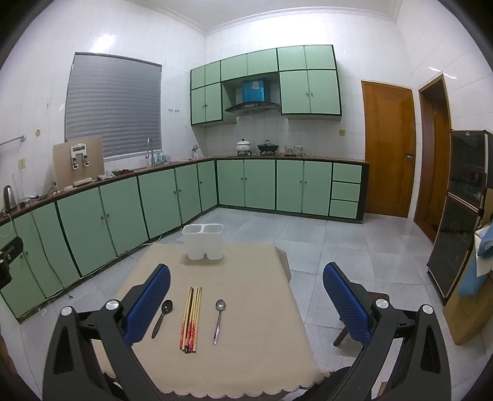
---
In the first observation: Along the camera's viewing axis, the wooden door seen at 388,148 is 7 feet out.
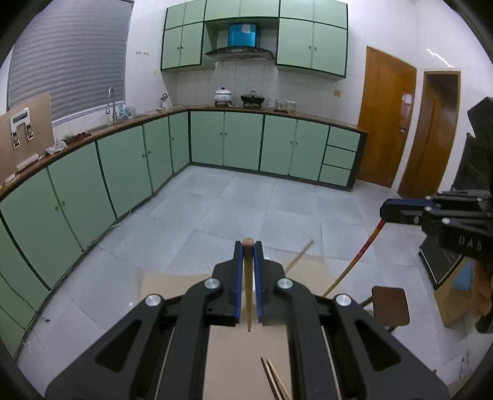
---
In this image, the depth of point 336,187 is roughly 7 feet.
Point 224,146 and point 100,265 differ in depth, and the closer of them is point 100,265.
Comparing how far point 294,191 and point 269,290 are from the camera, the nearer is point 269,290.
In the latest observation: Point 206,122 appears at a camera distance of 7 feet.
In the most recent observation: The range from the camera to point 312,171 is 7 feet.
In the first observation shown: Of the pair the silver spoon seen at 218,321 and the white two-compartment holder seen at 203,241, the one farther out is the white two-compartment holder.
